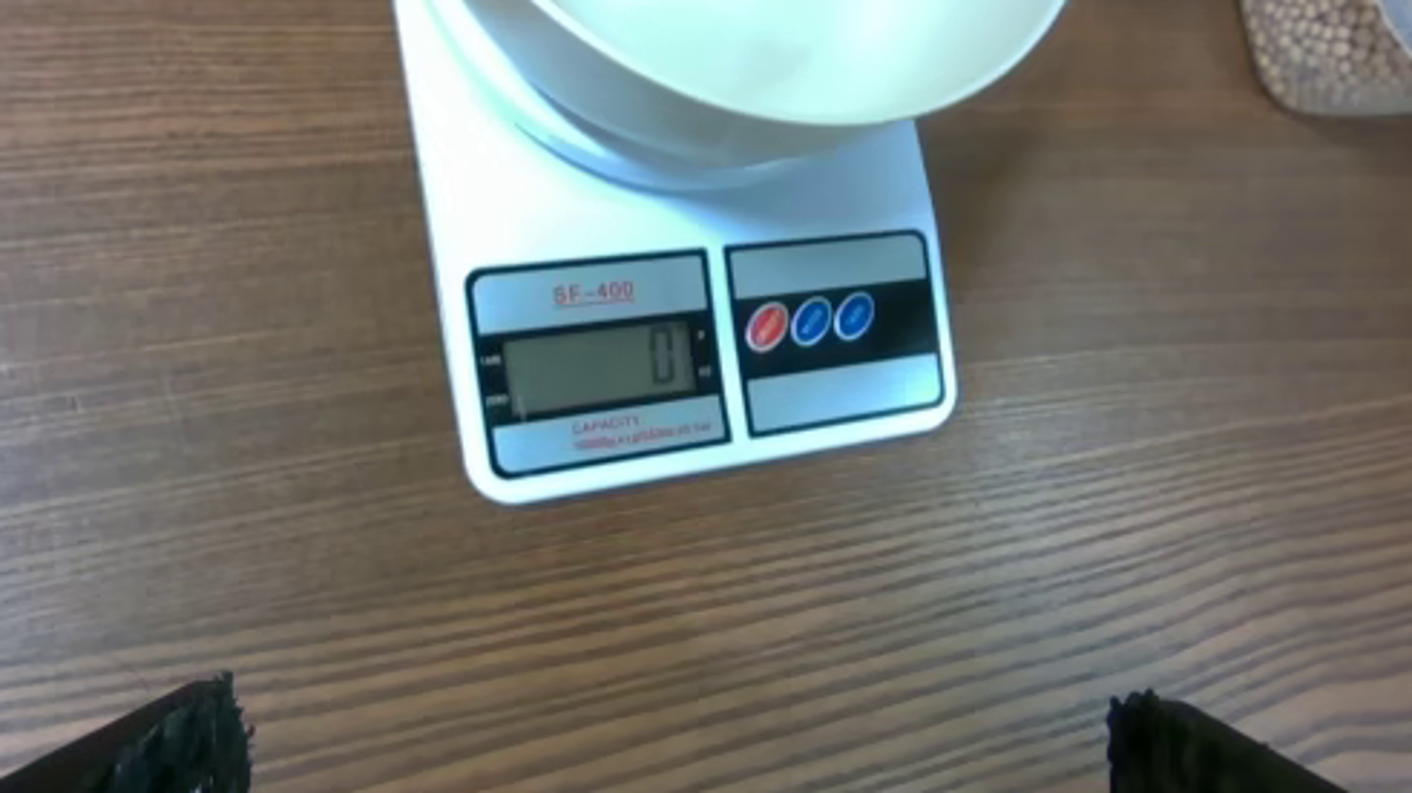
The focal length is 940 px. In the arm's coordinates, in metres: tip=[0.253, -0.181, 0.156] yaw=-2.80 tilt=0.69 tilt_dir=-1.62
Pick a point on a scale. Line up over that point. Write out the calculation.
Scale: pixel (694, 308)
Going straight down, the gripper lands at: (507, 635)
Gap right in the picture ≈ 0.045 m
Gap up in the picture ≈ 0.091 m
Picture right, in the arm's axes = (cos(yaw), sin(yaw)) = (cos(-2.80), sin(-2.80)) = (-0.942, -0.335)
Picture up, in the arm's axes = (-sin(yaw), cos(yaw)) = (0.335, -0.942)
Move = gap right × picture right + gap up × picture up = 0.045 × (-0.942, -0.335) + 0.091 × (0.335, -0.942) = (-0.012, -0.101) m
Target = tip + move = (0.253, -0.181) + (-0.012, -0.101) = (0.241, -0.282) m
Distance to move = √((-0.012)² + (-0.101)²) = 0.102 m
Lined up to begin with (within 0.02 m)? 0.102 ≥ 0.02, so no
